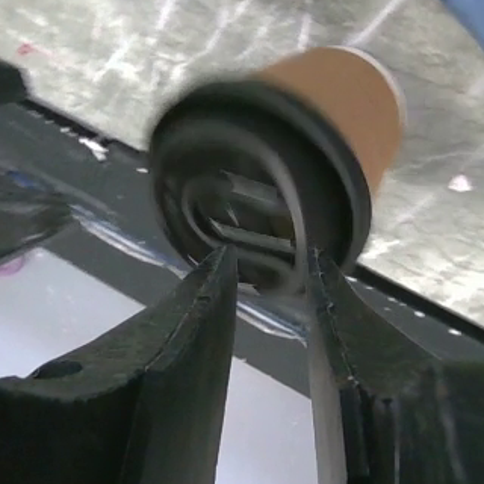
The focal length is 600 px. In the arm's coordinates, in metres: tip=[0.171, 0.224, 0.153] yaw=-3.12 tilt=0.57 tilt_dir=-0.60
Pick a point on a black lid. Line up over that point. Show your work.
Black lid: at (256, 176)
Where the gripper would land: (355, 165)
Gap right in the picture ≈ -0.028 m
Gap up in the picture ≈ -0.003 m
Picture right, in the arm's axes = (cos(yaw), sin(yaw)) = (cos(-3.12), sin(-3.12)) = (-1.000, -0.022)
Picture up, in the arm's axes = (-sin(yaw), cos(yaw)) = (0.022, -1.000)
Move = gap right · picture right + gap up · picture up = -0.028 · (-1.000, -0.022) + (-0.003) · (0.022, -1.000) = (0.028, 0.004) m
Target = tip + move = (0.171, 0.224) + (0.028, 0.004) = (0.199, 0.228) m
Distance to move = √(0.028² + 0.004²) = 0.028 m
Already lined up (within 0.02 m)? 0.028 ≥ 0.02, so no
